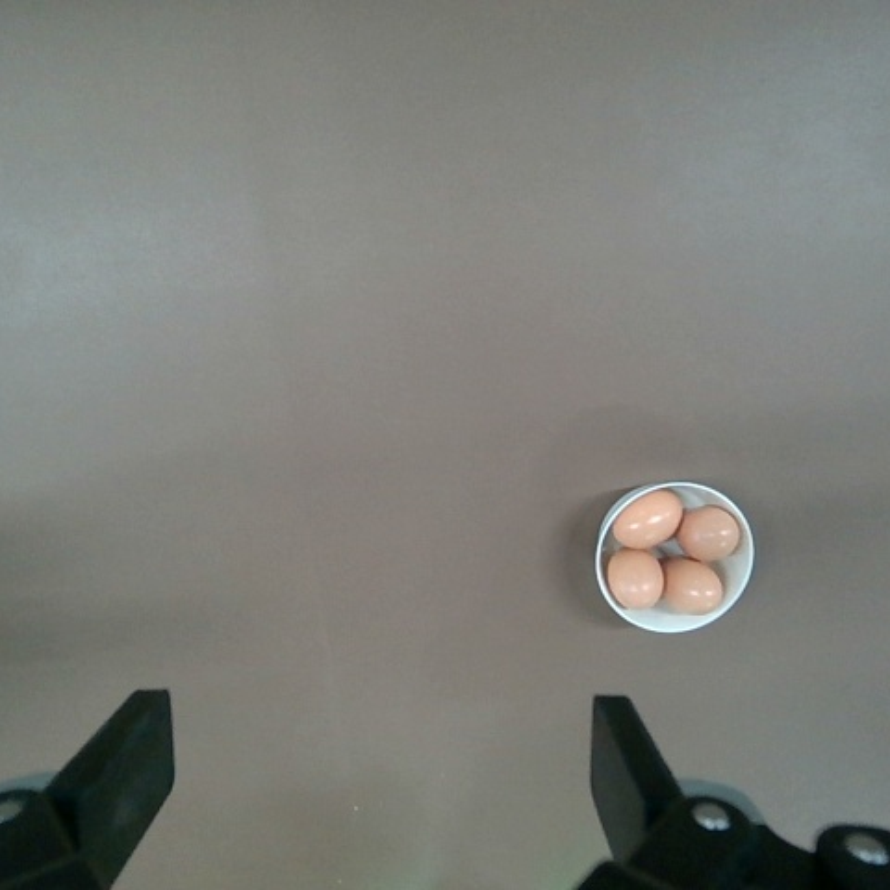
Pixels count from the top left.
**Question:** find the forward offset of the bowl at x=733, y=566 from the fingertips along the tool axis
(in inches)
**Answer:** 14.4 inches

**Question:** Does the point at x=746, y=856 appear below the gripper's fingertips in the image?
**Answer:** yes

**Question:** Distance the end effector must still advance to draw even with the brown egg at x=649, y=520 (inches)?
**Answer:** 14.5 inches

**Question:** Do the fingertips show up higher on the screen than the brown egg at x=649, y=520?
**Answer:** no

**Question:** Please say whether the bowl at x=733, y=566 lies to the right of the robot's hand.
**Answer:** yes

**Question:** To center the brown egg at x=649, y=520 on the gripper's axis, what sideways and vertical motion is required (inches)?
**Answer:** right 6.9 inches, down 1.5 inches

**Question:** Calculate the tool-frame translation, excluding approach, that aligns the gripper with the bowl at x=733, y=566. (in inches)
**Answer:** right 9.4 inches, down 2.8 inches

